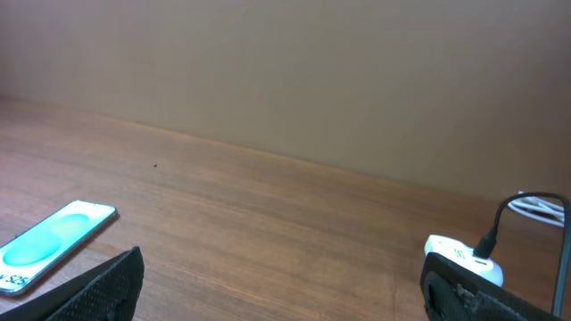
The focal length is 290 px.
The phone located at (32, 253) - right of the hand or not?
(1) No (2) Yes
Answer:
(1) No
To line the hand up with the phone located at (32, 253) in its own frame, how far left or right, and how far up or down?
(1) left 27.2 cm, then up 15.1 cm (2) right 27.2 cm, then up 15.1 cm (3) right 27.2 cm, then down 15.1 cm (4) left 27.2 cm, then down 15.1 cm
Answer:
(4) left 27.2 cm, then down 15.1 cm
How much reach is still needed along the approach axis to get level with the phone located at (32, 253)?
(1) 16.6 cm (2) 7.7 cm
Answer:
(1) 16.6 cm
